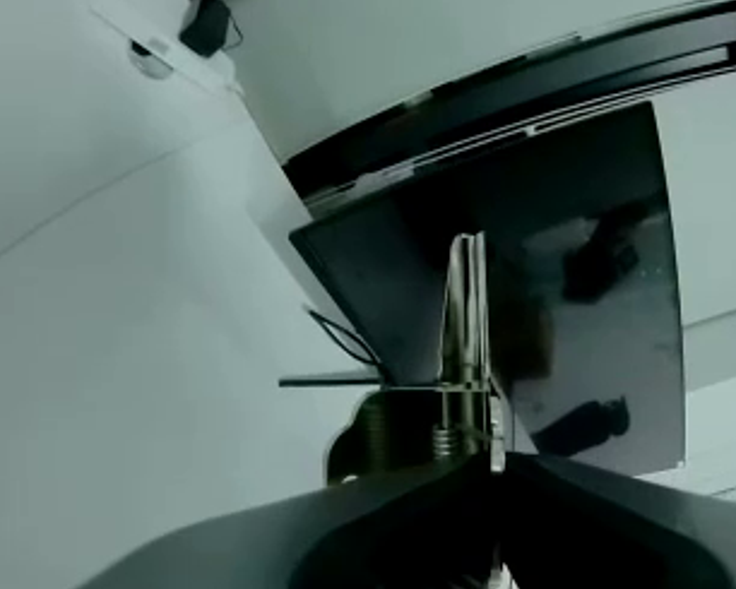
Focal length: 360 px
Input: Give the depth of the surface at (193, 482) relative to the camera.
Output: 33.8 centimetres.
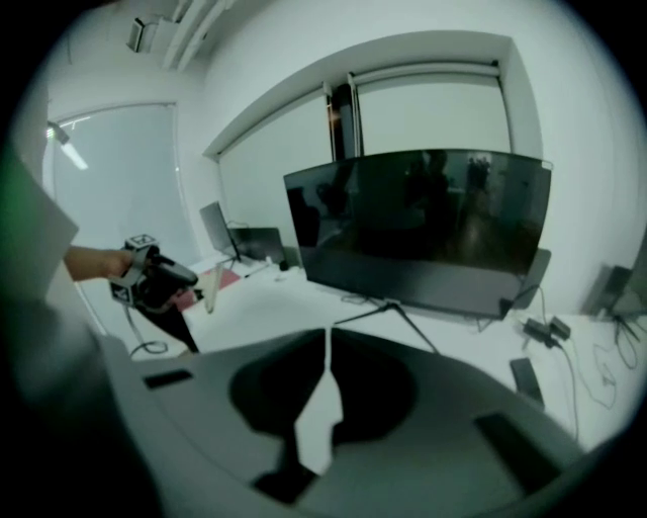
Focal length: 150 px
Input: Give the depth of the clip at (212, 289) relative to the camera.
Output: 26.4 centimetres.
